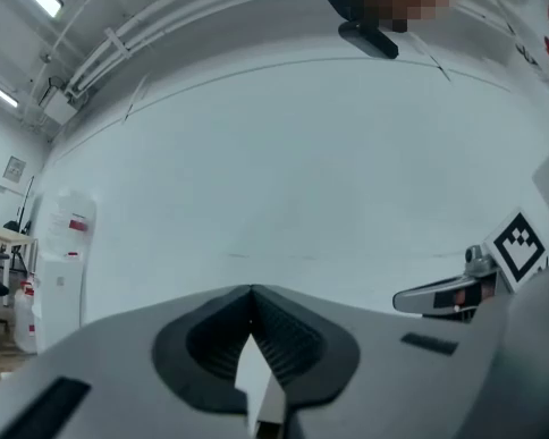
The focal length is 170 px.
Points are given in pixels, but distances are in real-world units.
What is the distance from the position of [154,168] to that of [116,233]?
0.408 meters

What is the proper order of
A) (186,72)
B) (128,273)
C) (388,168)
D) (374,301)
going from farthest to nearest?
(186,72) → (128,273) → (388,168) → (374,301)

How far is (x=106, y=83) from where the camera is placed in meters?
1.260

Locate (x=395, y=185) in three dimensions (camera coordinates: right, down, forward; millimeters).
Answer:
(420, -108, 536)

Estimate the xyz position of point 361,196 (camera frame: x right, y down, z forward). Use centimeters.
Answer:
(28.9, -7.1, 54.7)

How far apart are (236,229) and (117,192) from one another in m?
0.810

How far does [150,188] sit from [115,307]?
0.629 meters

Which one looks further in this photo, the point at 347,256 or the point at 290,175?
the point at 290,175

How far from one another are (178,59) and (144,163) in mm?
1207

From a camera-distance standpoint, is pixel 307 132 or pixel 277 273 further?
pixel 307 132

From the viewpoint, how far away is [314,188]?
22.72 inches

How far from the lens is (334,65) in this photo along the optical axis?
0.696 m

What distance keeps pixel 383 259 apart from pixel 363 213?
154mm

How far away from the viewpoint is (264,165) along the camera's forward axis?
0.626 m

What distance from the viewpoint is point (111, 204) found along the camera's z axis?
2.379 ft

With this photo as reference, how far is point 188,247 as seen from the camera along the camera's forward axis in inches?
23.42

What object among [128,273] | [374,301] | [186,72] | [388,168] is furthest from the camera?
[186,72]

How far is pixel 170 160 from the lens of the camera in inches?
28.06

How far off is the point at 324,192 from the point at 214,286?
1.611 ft

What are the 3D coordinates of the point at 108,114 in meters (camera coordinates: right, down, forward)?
(-1.629, -1.039, 1.030)

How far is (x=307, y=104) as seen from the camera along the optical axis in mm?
660

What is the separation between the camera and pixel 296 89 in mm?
691

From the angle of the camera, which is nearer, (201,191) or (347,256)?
(347,256)
